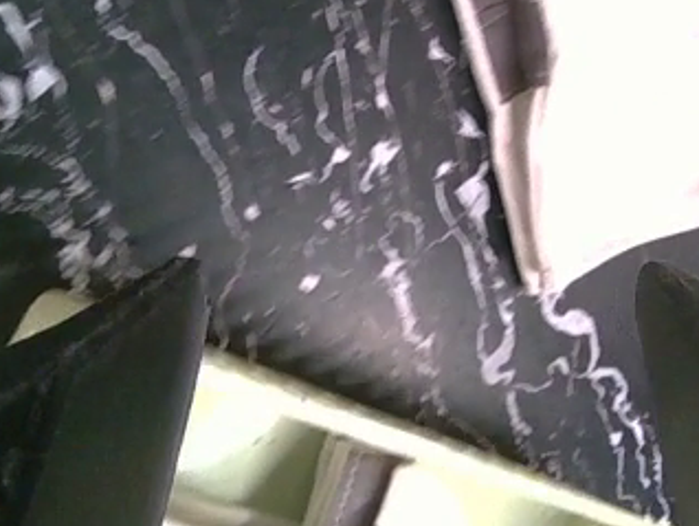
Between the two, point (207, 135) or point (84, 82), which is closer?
point (84, 82)

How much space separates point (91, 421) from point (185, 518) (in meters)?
0.223

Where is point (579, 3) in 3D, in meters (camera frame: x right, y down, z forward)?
(0.095, -0.107, 0.342)

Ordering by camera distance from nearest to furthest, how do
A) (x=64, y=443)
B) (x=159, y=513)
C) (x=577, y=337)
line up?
(x=64, y=443)
(x=159, y=513)
(x=577, y=337)

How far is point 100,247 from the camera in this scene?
0.291 meters

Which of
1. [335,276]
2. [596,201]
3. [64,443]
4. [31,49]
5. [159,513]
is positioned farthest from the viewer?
[596,201]

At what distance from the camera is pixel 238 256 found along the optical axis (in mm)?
314

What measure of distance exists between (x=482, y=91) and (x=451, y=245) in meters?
0.065

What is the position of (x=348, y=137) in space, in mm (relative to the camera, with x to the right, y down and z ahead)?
(0, -48, 324)

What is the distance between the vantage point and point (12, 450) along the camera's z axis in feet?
0.281

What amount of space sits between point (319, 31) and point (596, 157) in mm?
133

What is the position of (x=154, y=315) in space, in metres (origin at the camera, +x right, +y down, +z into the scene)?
(-0.027, 0.007, 0.125)

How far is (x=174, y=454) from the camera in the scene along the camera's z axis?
138 mm

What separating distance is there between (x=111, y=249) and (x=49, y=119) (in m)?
0.047

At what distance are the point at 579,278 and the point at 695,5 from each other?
0.133 meters

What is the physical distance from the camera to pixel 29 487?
90mm

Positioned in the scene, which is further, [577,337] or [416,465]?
[577,337]

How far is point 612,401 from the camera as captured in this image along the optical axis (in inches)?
16.63

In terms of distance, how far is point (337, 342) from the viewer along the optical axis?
1.118 feet

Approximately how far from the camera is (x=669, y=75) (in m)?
0.361

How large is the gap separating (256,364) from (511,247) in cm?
12.2

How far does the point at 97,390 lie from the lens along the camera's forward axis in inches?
4.16

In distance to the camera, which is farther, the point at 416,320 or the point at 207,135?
the point at 416,320
